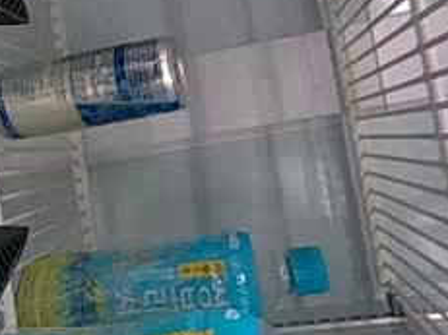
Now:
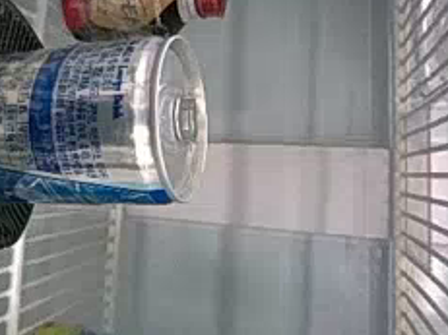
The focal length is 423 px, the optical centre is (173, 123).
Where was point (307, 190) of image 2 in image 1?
[260, 85]
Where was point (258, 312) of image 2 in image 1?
[237, 213]
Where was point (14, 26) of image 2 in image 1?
moved
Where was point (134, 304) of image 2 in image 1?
[115, 242]
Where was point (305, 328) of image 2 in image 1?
[282, 215]
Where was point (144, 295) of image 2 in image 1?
[123, 230]
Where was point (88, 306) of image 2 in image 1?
[71, 249]
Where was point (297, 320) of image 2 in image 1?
[274, 210]
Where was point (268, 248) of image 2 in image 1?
[234, 151]
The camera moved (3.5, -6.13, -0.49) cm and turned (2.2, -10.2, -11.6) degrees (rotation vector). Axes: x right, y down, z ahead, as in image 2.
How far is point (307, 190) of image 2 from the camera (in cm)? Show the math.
In image 1: (260, 85)
Lens distortion: small
With the camera's turn undone = (260, 85) rotated by (-2.2, 10.2, 11.6) degrees = (346, 127)
Shift in y = 127 - 190 = -63 px
Pixels from centre = 127 - 123 = 4 px
Depth = (focal length * move down - pixels from centre * move ahead) / shift = (423 * (-6.13) - 4 * (-0.49)) / (-63) = (-2592.99 - (-1.96)) / (-63) = -2591.03 / (-63) = 41.1 cm
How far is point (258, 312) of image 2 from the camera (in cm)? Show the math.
In image 1: (237, 213)
Lens distortion: small
With the camera's turn undone = (237, 213) rotated by (-2.2, 10.2, 11.6) degrees = (295, 254)
Shift in y = 254 - 312 = -58 px
Pixels from centre = 254 - 123 = 131 px
Depth = (focal length * move down - pixels from centre * move ahead) / shift = (423 * (-6.13) - 131 * (-0.49)) / (-58) = (-2592.99 - (-64.19)) / (-58) = -2528.8 / (-58) = 43.6 cm
